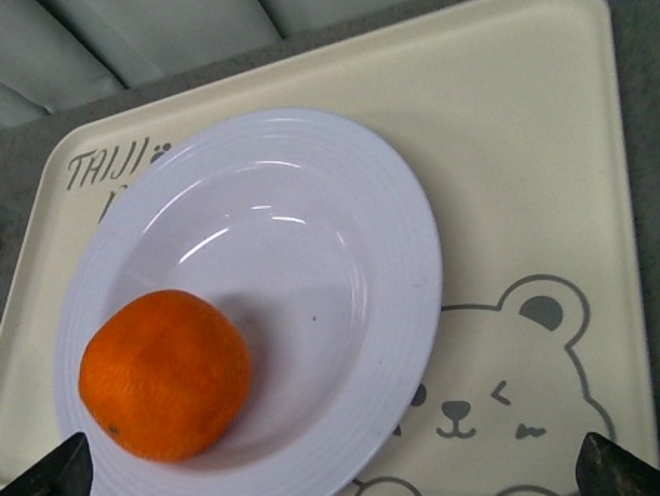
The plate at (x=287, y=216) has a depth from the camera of 329 millimetres.
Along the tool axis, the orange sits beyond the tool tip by 125 millimetres.
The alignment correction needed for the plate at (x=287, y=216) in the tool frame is 1 millimetre left and 47 millimetres down.
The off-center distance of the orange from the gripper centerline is 53 millimetres left.
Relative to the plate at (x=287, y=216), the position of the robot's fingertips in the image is lower.
